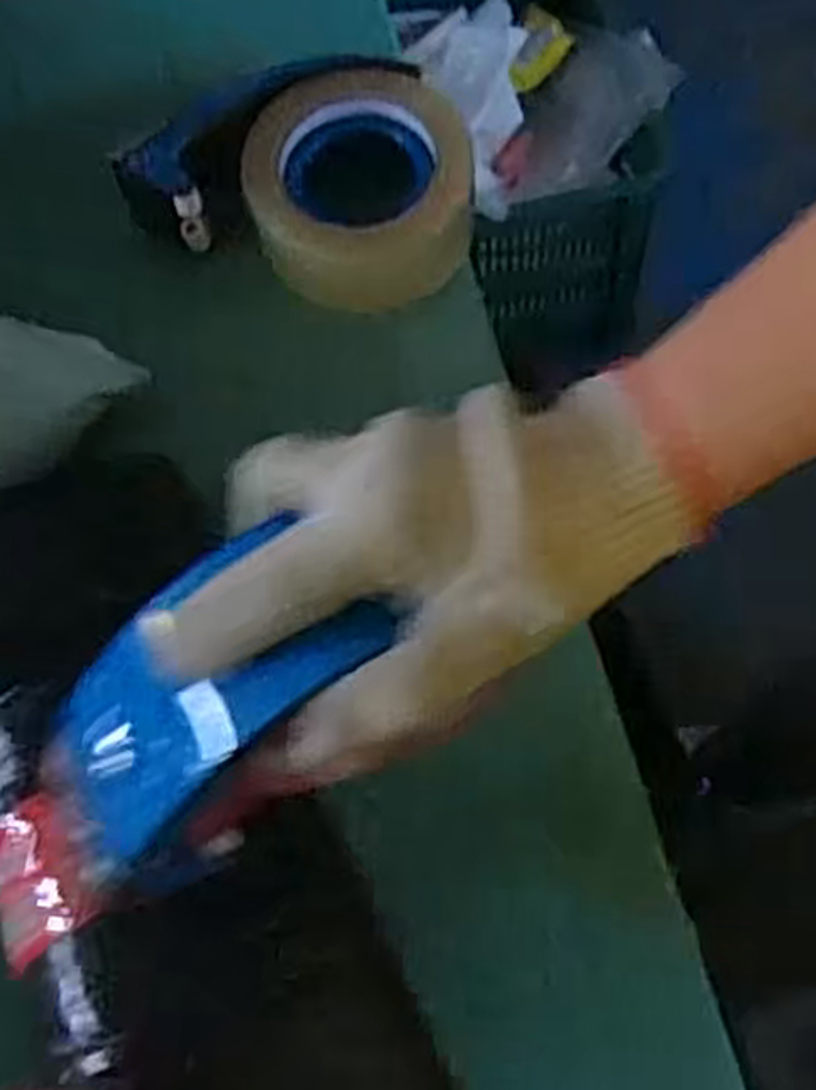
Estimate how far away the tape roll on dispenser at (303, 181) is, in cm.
59.0
